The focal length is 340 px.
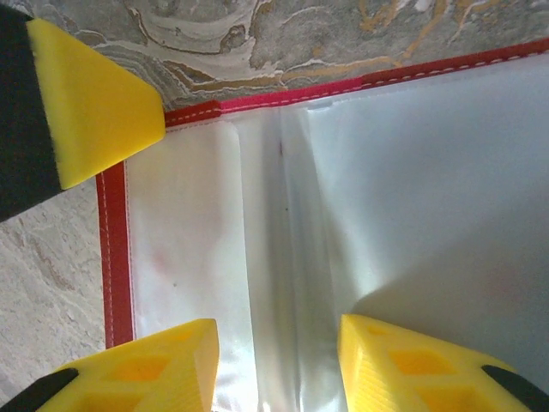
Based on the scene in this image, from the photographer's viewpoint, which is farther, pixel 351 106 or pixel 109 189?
pixel 109 189

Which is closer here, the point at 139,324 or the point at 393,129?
the point at 393,129

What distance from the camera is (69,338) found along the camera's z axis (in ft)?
0.522

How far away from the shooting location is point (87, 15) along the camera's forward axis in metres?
0.127

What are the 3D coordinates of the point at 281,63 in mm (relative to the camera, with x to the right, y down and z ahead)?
(2, -41, 97)

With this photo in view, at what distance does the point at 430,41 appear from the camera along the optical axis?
8.0 cm

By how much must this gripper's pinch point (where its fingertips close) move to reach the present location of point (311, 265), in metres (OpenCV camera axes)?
(0.010, -0.018, 0.007)

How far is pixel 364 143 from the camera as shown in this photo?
0.089 meters

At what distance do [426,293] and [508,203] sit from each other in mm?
29

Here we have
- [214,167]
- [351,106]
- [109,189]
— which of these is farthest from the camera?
[109,189]

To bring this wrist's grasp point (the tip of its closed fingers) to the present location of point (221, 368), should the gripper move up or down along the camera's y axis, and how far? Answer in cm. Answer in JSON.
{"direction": "down", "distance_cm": 2.3}

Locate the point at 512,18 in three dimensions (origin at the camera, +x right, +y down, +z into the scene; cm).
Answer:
(5.2, -4.1, 7.3)

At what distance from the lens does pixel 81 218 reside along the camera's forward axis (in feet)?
0.472

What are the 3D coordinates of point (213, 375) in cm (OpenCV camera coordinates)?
(-1.7, 4.5, 8.9)

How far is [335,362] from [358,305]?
0.020m

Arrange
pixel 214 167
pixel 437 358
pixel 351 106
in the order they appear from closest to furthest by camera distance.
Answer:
pixel 437 358, pixel 351 106, pixel 214 167

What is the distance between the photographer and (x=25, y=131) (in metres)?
0.067

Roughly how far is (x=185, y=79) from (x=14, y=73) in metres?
0.054

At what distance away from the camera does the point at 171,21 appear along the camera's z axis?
111 mm

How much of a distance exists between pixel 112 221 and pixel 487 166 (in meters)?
0.130

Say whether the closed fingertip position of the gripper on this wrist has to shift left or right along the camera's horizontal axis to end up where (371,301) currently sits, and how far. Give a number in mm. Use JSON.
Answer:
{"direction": "right", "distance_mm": 26}

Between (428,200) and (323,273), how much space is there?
3.6 centimetres

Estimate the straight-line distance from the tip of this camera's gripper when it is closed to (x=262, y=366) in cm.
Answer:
2.6

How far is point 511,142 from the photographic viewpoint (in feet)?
0.250

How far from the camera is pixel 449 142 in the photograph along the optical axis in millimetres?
81

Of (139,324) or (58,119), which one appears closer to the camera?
(58,119)

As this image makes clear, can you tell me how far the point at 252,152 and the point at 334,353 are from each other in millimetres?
66
